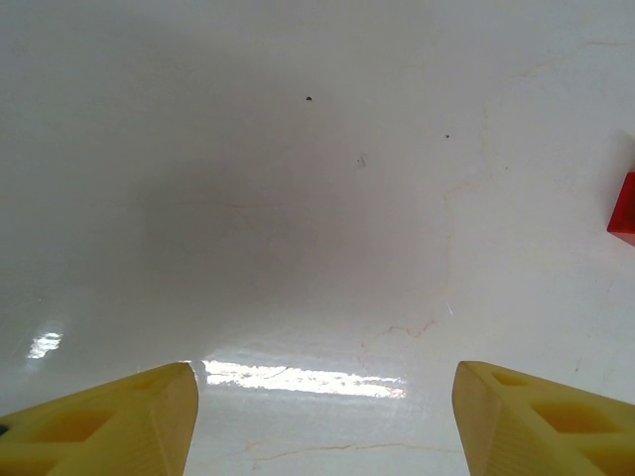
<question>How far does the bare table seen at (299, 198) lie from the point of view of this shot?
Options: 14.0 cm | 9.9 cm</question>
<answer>14.0 cm</answer>
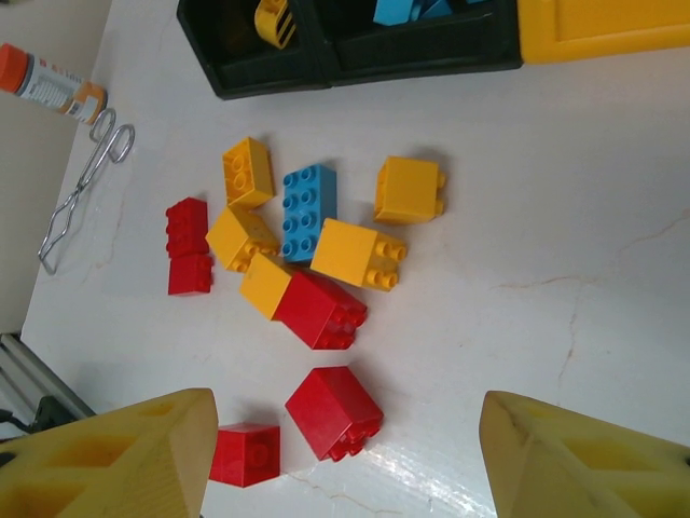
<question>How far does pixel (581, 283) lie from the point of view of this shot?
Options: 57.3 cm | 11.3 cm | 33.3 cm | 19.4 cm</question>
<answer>19.4 cm</answer>
